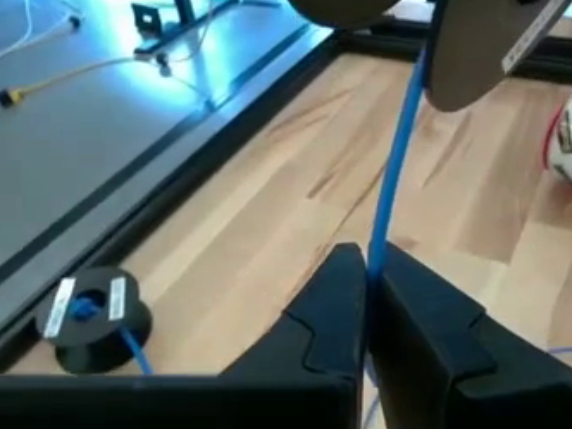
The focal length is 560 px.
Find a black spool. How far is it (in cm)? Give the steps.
Location: (93, 352)
Edges: (49, 341), (140, 301)
Span in pixels = sqrt((140 - 49)^2 + (341 - 301)^2) = 99 px
Real span ≈ 6.0 cm
Depth = focal length * real span / span in pixels = 560 * 6.0 / 99 = 33.9 cm
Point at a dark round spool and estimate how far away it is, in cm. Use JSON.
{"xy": [460, 68], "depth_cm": 9.6}
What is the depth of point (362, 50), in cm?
69.0
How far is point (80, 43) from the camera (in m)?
3.064
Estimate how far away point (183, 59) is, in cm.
274.6
